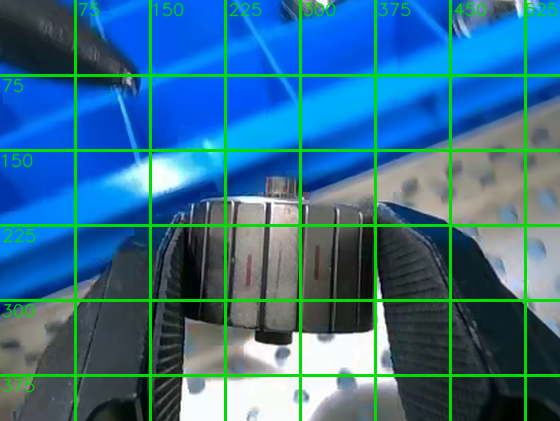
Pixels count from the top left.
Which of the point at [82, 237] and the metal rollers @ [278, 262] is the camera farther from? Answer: the point at [82, 237]
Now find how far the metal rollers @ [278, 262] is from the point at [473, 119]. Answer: 13.9 cm
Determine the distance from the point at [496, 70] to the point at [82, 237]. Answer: 14.7 cm
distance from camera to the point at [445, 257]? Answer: 8.0 cm
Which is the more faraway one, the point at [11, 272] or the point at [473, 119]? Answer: the point at [473, 119]
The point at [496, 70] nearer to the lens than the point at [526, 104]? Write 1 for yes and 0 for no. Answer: 1
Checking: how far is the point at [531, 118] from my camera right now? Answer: 21.7 cm
